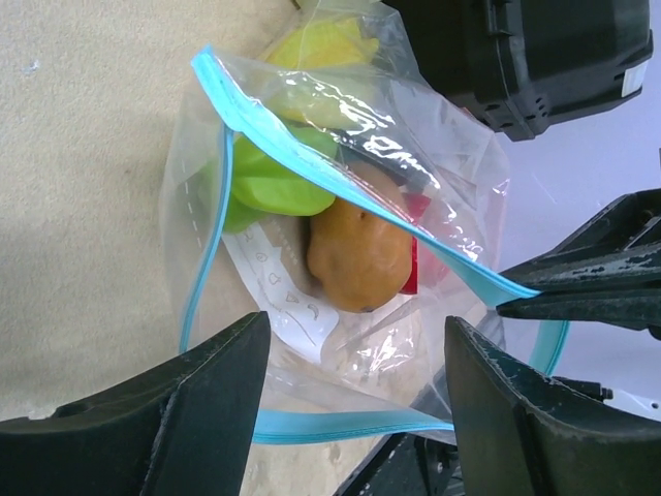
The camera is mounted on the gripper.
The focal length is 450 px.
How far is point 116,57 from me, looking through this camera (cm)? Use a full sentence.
From where the picture was taken, point 116,57 is about 18.4 centimeters away.
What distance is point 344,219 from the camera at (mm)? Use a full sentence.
From the viewpoint of this photo, point 344,219 is 251 millimeters away.
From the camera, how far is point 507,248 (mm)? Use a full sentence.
The distance from the camera to point 507,248 is 700 millimeters.
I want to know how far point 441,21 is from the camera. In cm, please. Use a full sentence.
The camera is separated from point 441,21 by 32.8 centimeters.
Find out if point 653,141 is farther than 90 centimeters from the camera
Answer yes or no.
No
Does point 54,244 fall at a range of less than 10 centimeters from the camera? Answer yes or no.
No
